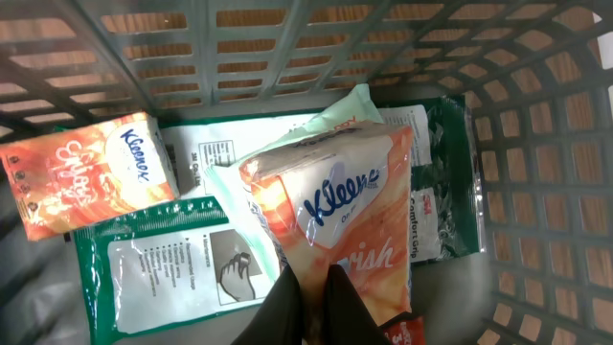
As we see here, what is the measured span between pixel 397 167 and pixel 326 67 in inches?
4.04

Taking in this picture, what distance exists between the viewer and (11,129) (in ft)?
0.55

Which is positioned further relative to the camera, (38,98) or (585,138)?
(585,138)

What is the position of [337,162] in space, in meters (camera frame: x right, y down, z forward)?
(0.008, -0.003, 0.086)

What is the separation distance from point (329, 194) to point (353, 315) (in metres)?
0.03

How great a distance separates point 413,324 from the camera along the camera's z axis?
0.842 ft

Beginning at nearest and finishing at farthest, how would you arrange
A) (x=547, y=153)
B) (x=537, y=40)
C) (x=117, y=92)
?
(x=117, y=92), (x=537, y=40), (x=547, y=153)

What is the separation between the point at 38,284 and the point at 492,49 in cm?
32.3

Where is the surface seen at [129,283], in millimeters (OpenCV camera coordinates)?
(-113, 70, 195)

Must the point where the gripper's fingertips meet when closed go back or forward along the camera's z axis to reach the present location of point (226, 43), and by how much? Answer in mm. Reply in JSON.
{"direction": "forward", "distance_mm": 37}

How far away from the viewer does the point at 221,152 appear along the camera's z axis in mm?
210

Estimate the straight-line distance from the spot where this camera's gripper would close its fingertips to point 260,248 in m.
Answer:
0.12

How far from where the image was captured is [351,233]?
9.3 centimetres

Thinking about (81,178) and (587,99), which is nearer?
(81,178)

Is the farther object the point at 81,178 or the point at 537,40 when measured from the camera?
the point at 537,40

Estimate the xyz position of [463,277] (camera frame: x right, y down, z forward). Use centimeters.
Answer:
(13.6, 9.2, 27.2)

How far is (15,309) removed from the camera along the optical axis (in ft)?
0.60

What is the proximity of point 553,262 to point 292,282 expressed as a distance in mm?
238

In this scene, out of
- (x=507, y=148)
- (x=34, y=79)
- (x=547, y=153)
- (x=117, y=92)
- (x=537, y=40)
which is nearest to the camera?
(x=34, y=79)

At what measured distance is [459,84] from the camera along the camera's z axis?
252 millimetres

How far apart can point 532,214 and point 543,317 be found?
0.08 metres

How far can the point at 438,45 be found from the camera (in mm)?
183

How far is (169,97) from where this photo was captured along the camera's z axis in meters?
0.18

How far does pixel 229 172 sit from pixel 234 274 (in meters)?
0.07

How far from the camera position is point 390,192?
10.1cm

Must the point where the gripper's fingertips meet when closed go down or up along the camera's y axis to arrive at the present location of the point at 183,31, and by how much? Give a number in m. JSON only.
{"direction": "up", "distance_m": 0.086}

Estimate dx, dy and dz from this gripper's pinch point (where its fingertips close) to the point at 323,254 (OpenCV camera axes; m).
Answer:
(0.005, -0.011, -0.010)
